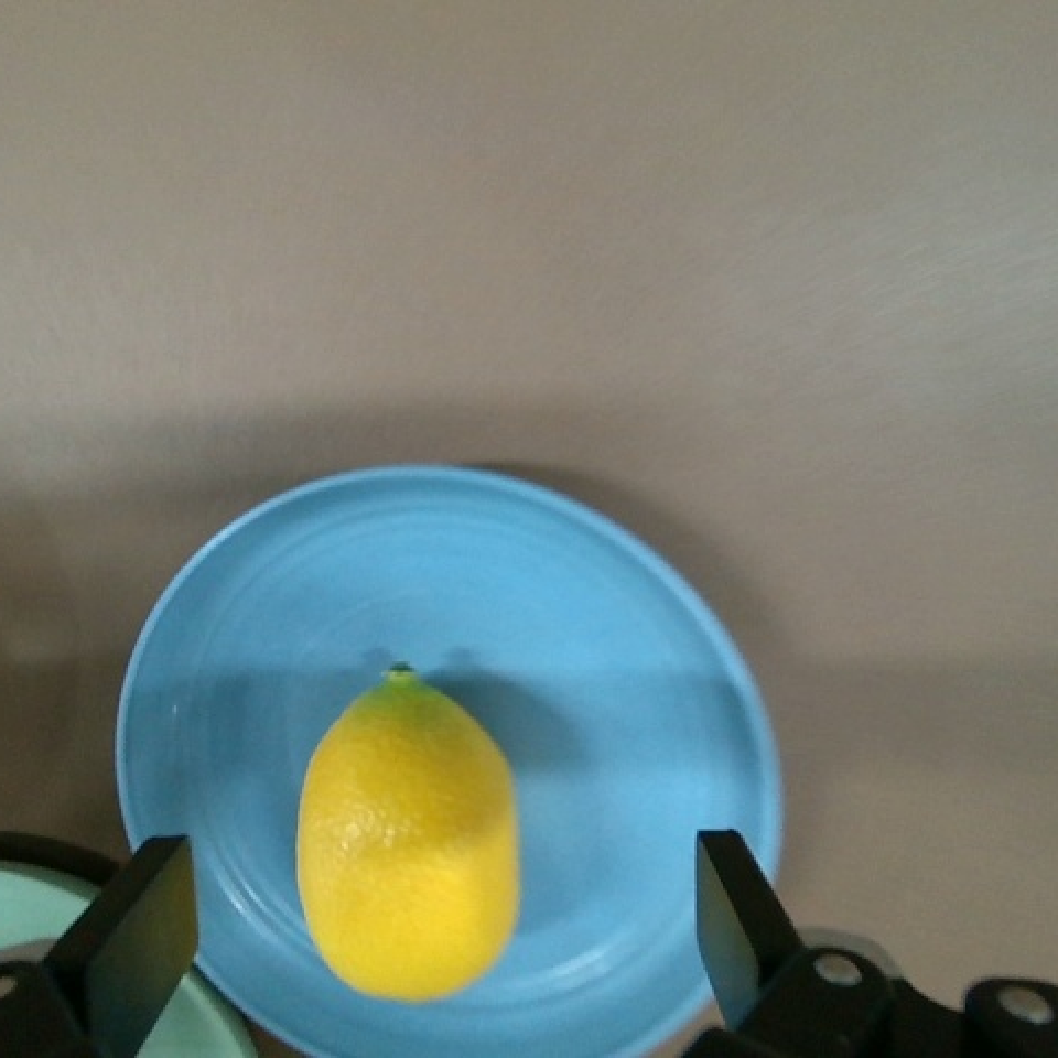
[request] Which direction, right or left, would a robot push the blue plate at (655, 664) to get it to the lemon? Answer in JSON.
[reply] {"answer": "left"}
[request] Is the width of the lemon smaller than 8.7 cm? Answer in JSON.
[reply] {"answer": true}
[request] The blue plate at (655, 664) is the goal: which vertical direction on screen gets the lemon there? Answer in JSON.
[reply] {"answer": "up"}
